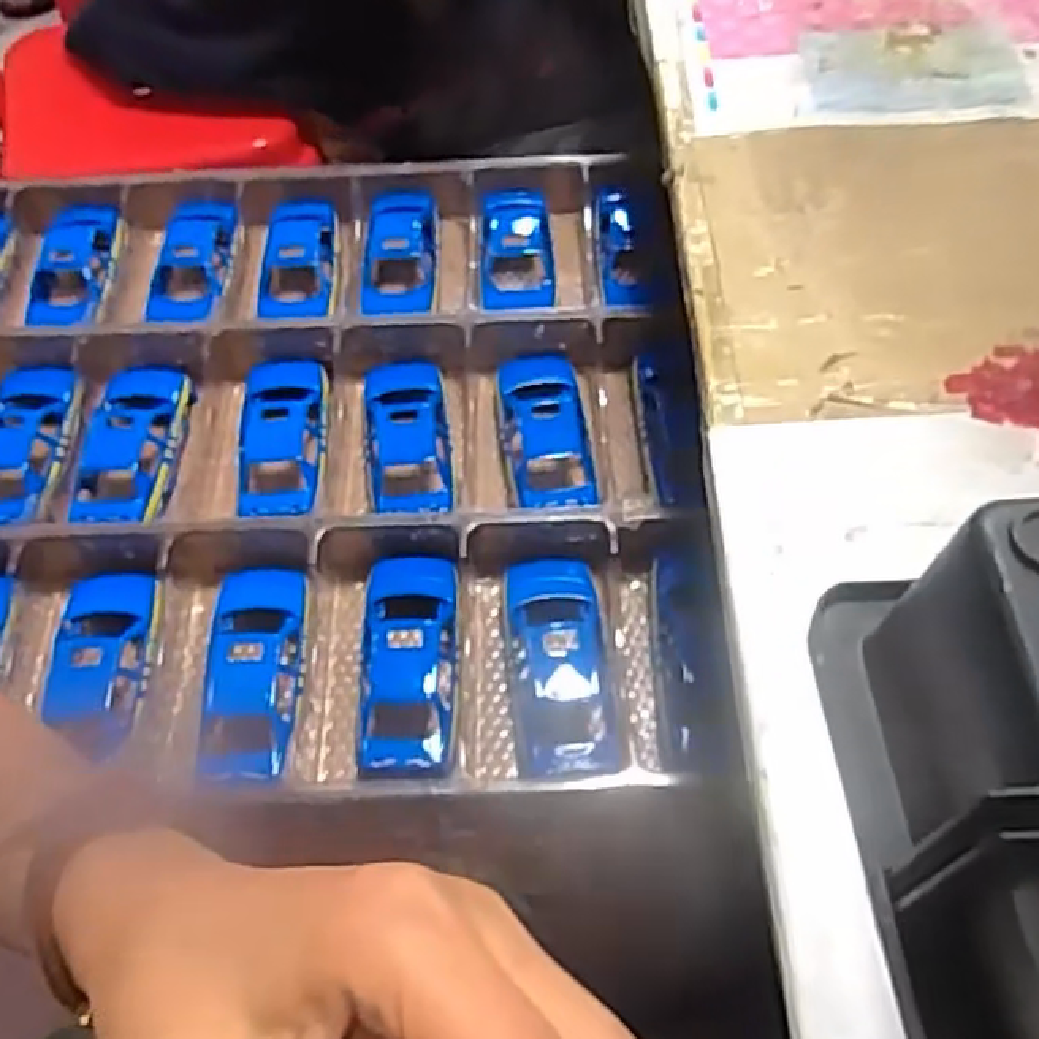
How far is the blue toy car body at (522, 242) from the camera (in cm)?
68.7
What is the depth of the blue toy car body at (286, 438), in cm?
60.8
